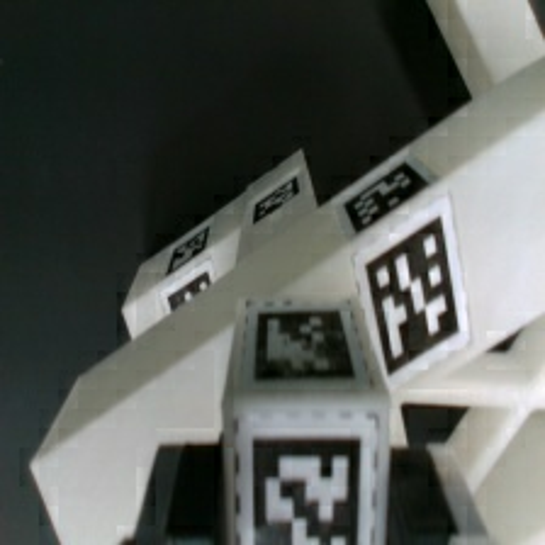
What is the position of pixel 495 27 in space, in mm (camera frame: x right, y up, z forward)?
(86, 53, 151)

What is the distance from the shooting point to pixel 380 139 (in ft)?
0.633

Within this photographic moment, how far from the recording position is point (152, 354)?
113 mm

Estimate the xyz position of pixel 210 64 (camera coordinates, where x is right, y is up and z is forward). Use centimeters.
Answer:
(-3.2, 5.6, 18.7)

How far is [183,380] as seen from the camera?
4.10 inches

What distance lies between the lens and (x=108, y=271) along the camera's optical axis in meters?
0.207

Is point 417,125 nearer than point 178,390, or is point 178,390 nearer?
point 178,390

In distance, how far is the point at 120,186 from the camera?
7.80 inches

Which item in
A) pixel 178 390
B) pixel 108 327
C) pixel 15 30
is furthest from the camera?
pixel 108 327

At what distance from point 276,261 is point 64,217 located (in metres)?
0.138

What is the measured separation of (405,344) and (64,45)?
174mm

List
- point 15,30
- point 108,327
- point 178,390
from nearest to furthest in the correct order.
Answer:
point 178,390, point 15,30, point 108,327

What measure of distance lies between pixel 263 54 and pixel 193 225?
2.40 inches

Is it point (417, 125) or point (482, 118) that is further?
point (417, 125)

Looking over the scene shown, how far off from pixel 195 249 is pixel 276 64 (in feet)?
0.212

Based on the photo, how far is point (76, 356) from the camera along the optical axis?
0.217 m

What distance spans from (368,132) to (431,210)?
92 mm

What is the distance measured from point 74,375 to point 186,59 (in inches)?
4.73

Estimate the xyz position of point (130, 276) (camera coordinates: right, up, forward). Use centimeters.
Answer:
(-7.9, -0.2, 20.8)

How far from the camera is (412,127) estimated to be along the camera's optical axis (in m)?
0.192

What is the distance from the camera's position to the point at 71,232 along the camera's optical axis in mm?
203

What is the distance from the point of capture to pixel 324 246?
11.2 centimetres
